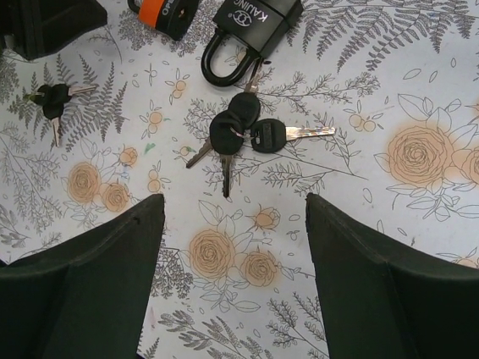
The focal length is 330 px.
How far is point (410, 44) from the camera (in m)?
0.234
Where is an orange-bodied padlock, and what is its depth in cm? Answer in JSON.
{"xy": [170, 3], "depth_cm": 27.5}
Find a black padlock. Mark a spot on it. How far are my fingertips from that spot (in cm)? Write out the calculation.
Where the fingertips would meet: pixel (234, 202), depth ≈ 14.9 cm
Black padlock: pixel (258, 11), depth ≈ 24.7 cm
Forward = object depth - fingertip depth = 24.7 - 14.9 = 9.8 cm
Right of the fingertips ≈ 1.7 cm
Down from the fingertips ≈ -13.0 cm
Distance = sqrt(forward^2 + right^2 + down^2) = sqrt(9.8^2 + 1.7^2 + (-13.0)^2) = 16.4 cm
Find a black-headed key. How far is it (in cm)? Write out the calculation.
Pixel: (269, 134)
Edge pixels: (250, 135), (319, 135)
Span in the image = 319 - 250 = 69 px
Actual span ≈ 5.2 cm
Distance = focal length * actual span / span in the image = 330 * 5.2 / 69 = 24.9 cm
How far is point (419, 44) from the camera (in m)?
0.232
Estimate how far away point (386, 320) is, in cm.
6.9
